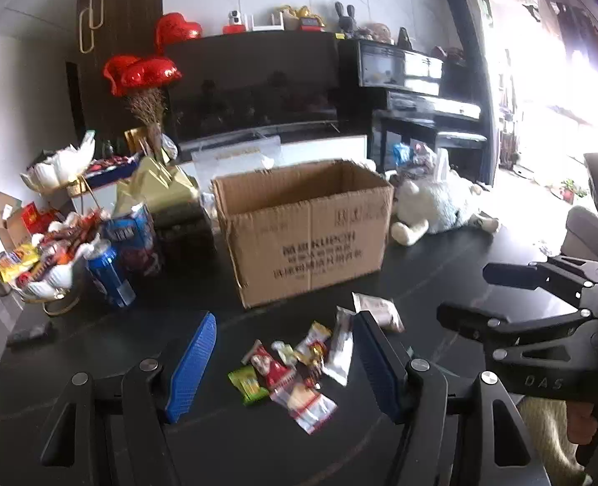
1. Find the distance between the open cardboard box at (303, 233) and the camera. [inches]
About 12.5 in.
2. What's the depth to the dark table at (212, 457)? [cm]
About 17.9 cm.
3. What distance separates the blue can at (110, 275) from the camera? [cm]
About 31.4 cm.
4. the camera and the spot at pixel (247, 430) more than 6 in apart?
Yes.
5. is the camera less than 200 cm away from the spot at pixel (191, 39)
Yes.
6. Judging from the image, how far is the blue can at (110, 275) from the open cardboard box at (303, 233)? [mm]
About 302 mm.
